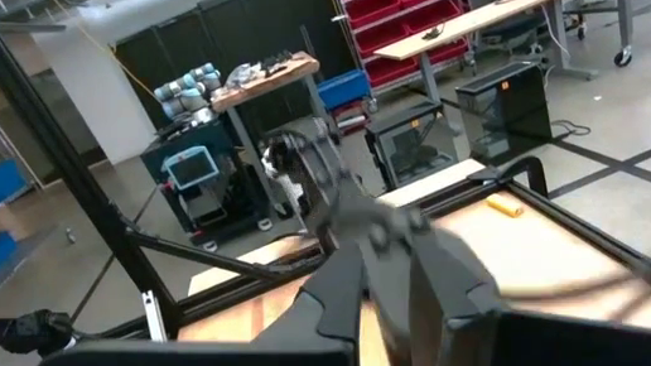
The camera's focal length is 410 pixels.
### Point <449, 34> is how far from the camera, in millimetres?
3057 mm.

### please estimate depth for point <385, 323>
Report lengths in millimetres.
208 mm.

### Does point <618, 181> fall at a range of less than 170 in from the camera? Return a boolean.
True

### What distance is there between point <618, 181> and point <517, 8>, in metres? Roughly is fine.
1.56 m.

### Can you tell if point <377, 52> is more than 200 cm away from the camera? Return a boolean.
True

